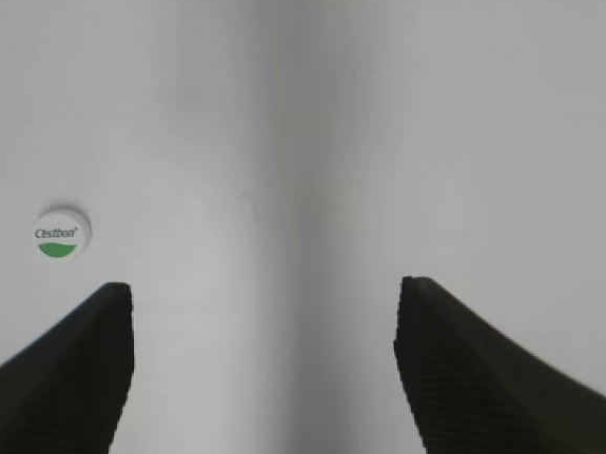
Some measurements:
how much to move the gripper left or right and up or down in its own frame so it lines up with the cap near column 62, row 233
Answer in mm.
left 114 and down 62
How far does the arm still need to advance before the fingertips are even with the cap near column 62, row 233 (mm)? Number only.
170
